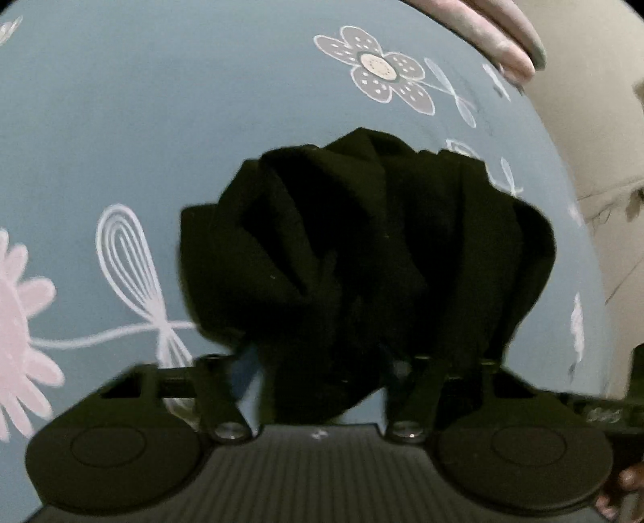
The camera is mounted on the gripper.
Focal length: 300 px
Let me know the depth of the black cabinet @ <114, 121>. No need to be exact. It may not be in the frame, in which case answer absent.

absent

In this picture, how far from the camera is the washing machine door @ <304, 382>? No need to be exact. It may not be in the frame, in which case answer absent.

absent

The surface at <181, 173> and the blue bedsheet @ <161, 121>: distance? No need to be exact. It may not be in the frame, in which case answer absent.

60 mm.

Tell me the distance between the surface at <455, 139> and the surface at <551, 200>. No need to be exact.

329 mm.

